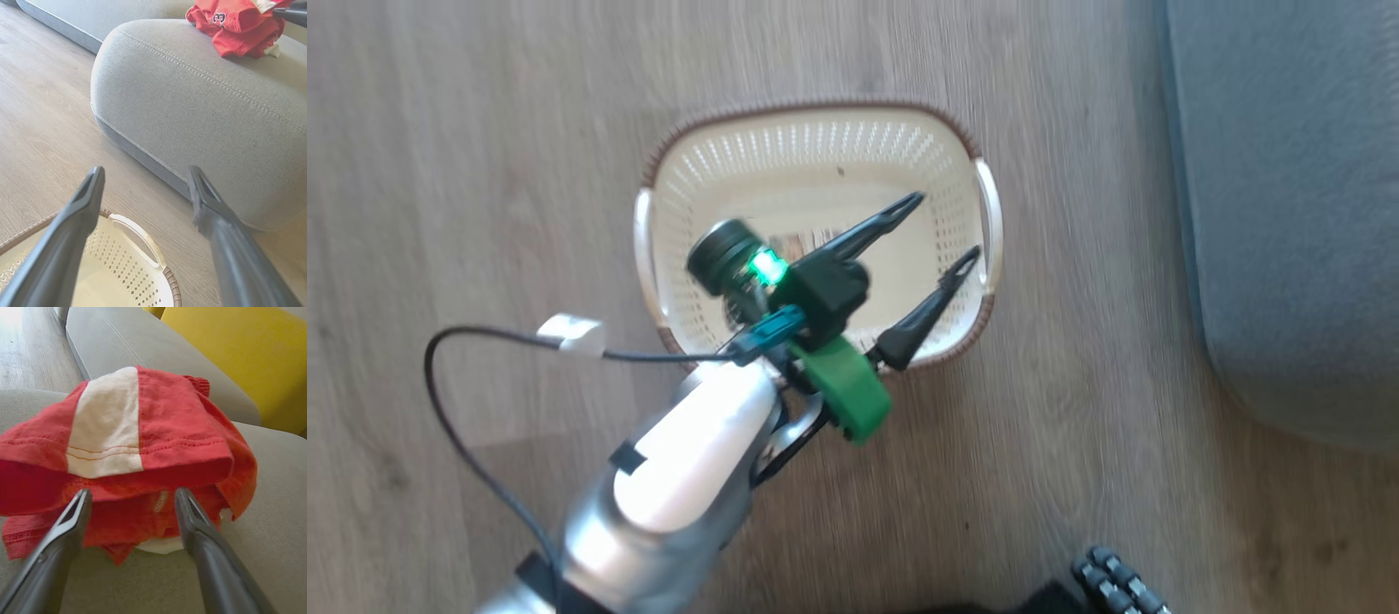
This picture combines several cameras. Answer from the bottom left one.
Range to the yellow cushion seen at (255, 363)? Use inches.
Its depth is about 34.9in.

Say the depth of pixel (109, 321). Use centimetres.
It's 79.9cm away.

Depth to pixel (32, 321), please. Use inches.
Pixel (32, 321) sits about 50.3in away.

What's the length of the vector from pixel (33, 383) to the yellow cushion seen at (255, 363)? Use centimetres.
About 93.8cm.

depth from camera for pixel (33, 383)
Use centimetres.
Close to 85.5cm.

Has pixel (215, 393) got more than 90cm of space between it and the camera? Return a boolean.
False

